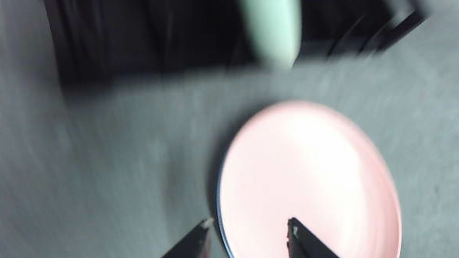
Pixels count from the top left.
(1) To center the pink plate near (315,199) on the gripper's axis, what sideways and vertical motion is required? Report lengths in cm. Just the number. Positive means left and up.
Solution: -6.8, -11.3
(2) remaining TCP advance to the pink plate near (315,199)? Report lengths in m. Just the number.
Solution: 0.225
